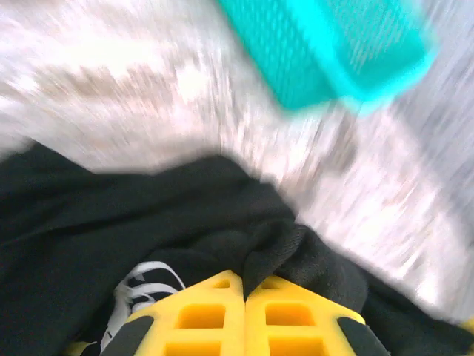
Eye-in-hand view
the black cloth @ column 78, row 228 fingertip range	0.156 m
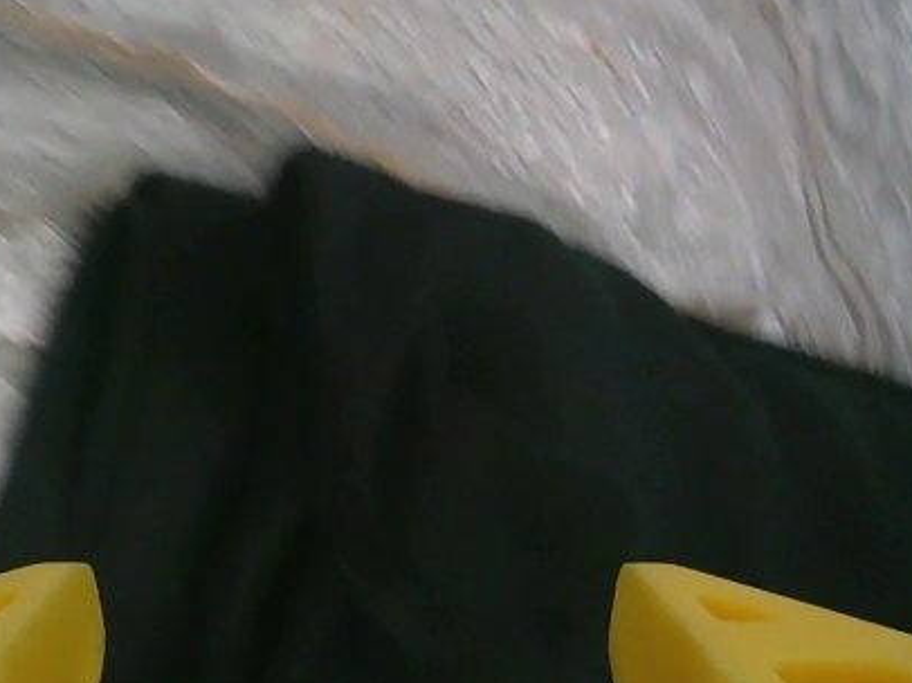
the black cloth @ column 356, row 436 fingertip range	0.081 m
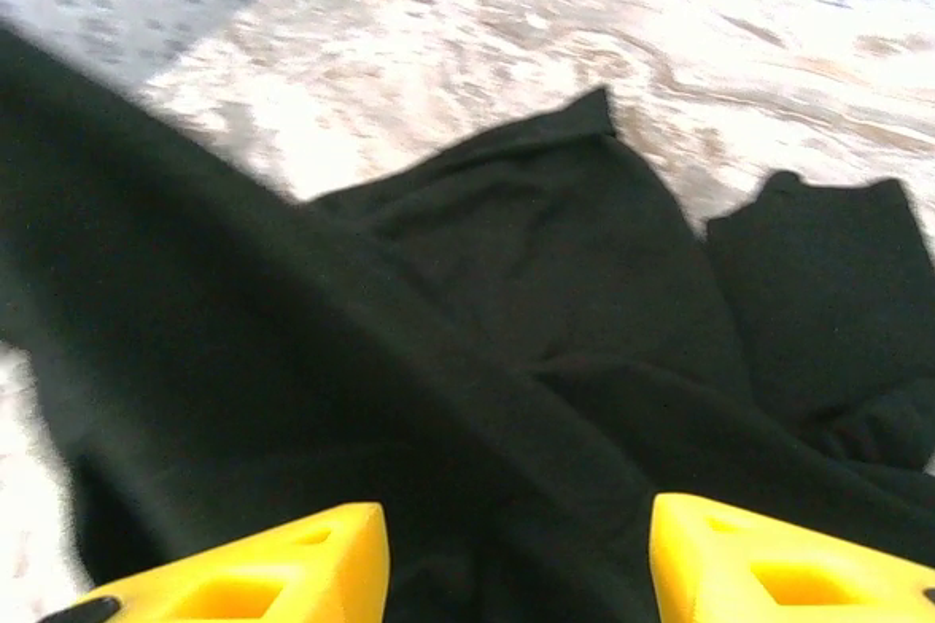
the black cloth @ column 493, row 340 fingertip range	0.273 m
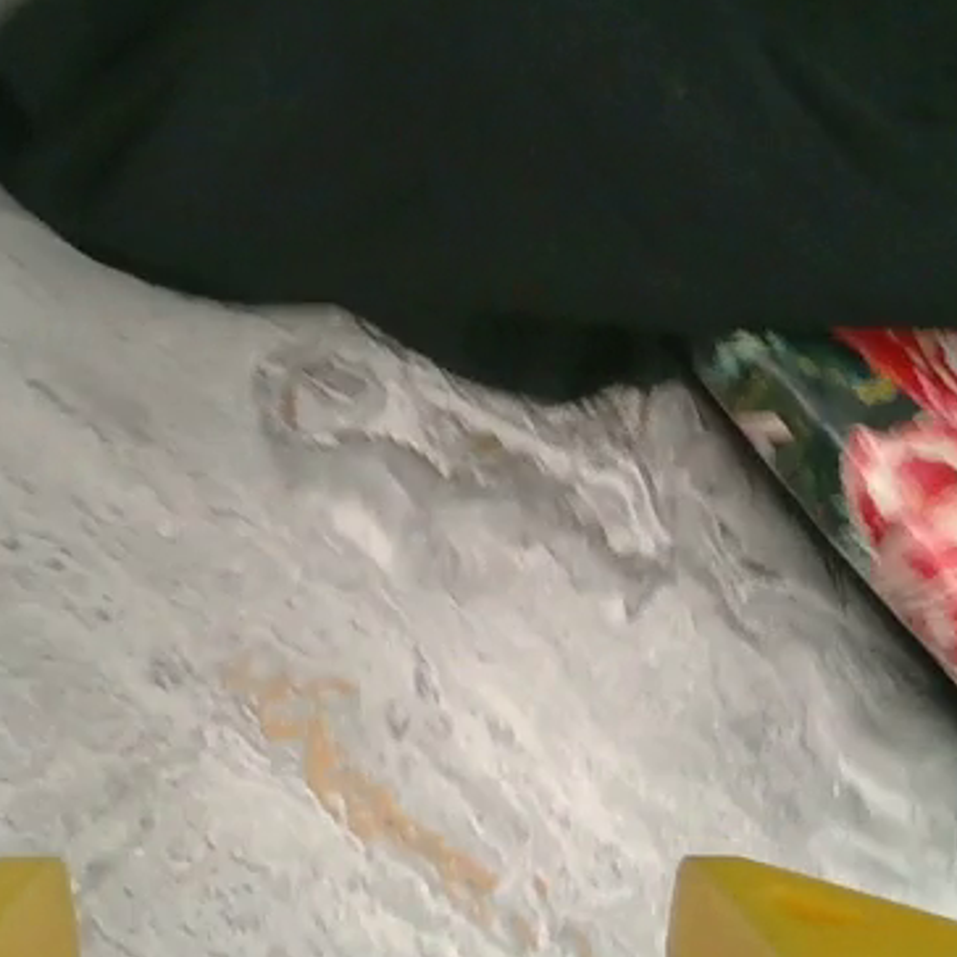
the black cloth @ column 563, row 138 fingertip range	0.172 m
